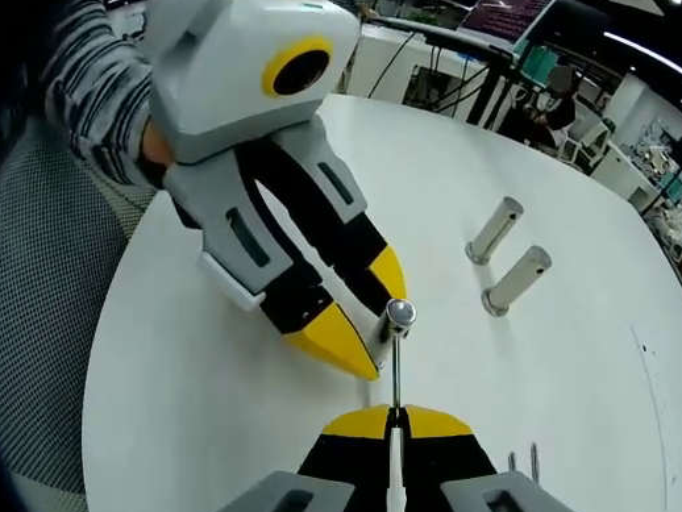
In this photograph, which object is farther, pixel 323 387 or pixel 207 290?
pixel 207 290

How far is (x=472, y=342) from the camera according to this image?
17.3cm

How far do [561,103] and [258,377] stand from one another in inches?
93.68

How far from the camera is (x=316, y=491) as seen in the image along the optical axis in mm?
46

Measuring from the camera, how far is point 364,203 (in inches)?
5.53

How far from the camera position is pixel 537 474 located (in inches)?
4.25

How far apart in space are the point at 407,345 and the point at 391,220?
0.376 feet

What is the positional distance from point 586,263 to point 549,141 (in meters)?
2.065

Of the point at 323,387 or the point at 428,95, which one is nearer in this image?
the point at 323,387

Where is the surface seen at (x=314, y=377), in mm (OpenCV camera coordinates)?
(-17, 68, 149)

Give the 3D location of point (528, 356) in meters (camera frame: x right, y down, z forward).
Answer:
(0.144, 0.076, 0.170)

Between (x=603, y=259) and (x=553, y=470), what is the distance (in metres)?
0.333

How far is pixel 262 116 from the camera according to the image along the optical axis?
0.319 feet

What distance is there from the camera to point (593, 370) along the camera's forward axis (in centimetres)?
16.3

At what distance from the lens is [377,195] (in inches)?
10.27

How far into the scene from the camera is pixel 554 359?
6.64 inches

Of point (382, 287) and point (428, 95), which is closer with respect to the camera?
point (382, 287)

